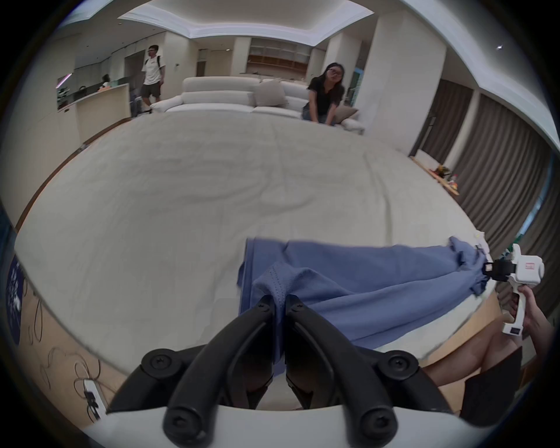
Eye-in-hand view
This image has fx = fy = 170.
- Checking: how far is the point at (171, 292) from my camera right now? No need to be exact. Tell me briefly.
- Looks like 0.14 m.
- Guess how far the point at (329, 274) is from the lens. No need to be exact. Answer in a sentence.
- The point at (329, 274) sits about 0.17 m away.
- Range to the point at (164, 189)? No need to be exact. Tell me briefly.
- Looks like 0.24 m.
